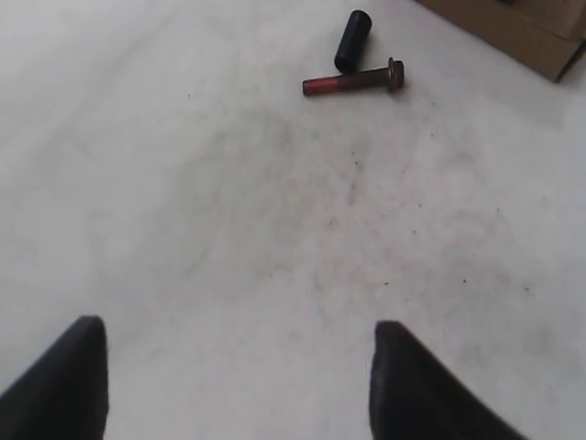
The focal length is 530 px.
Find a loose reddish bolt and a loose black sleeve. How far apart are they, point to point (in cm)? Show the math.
Loose reddish bolt: at (351, 80), depth ≈ 34.1 cm
Loose black sleeve: at (353, 37), depth ≈ 34.3 cm
Gap in the image plane ≈ 2.8 cm
Depth gap = 34.3 − 34.1 = 0.2 cm
Straight-line distance = √(gap in the image plane² + depth gap²) = √(2.8² + 0.2²) = 2.8 cm
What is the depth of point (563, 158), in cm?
31.0
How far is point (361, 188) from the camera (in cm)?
31.9
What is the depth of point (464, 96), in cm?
32.7
